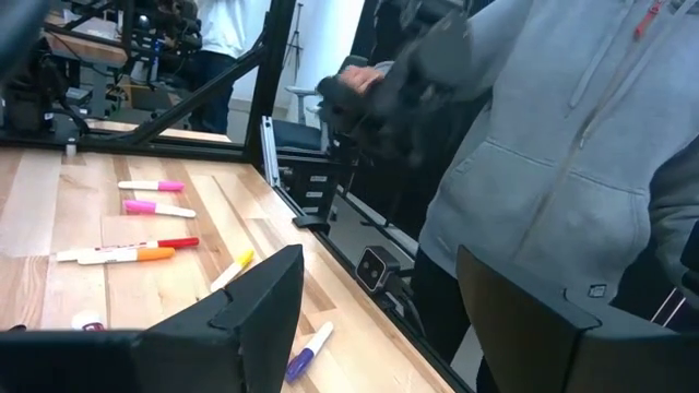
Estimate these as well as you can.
If the blue-capped marker @ (299, 364) is handed over to where the grey hoodie @ (571, 179) sits, which way does it travel in the image, left or right?
Right.
To tow the blue-capped marker @ (299, 364) farther from the grey hoodie @ (571, 179), which way should the robot drag it, left or right?
Left.
